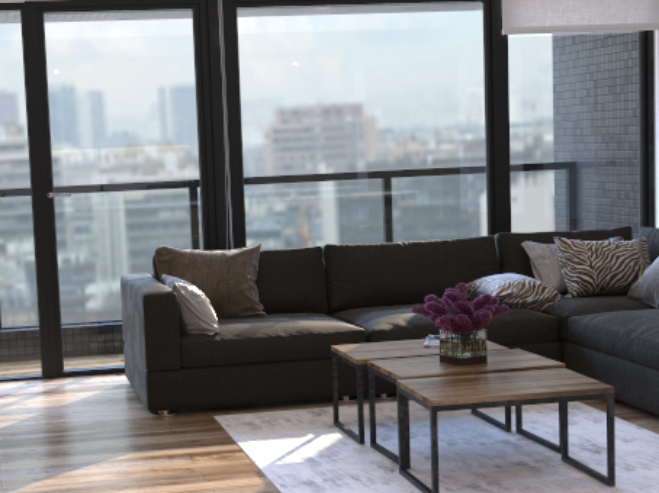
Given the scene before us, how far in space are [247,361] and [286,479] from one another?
131cm

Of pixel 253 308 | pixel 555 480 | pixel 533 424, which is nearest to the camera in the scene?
pixel 555 480

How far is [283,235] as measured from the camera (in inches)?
288

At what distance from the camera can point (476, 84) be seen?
24.7ft

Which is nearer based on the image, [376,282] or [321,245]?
[376,282]

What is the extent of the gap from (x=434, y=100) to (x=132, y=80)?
1736mm

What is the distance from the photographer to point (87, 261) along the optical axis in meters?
7.02

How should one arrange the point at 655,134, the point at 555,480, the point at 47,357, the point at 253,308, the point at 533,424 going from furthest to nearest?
the point at 655,134 > the point at 47,357 > the point at 253,308 > the point at 533,424 > the point at 555,480

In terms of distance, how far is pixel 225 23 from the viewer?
7076 mm

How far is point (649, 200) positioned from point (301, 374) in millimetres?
2840

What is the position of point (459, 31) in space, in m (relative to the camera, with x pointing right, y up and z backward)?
(0.73, 1.23, -7.49)

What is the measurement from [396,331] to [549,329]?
761 mm

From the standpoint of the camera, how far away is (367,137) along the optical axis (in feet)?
24.3

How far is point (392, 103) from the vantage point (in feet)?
24.3

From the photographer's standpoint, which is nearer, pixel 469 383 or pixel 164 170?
pixel 469 383

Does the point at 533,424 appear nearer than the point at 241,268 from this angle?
Yes

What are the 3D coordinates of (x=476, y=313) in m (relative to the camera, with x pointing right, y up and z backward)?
(0.55, -0.26, -4.94)

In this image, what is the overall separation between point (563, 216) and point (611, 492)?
3458mm

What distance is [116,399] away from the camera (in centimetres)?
633

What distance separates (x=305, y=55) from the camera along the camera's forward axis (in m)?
7.26

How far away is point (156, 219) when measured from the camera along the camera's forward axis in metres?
7.10

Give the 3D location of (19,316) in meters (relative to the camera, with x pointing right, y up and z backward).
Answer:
(-1.70, -0.38, -6.92)

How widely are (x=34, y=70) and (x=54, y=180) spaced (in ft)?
1.98
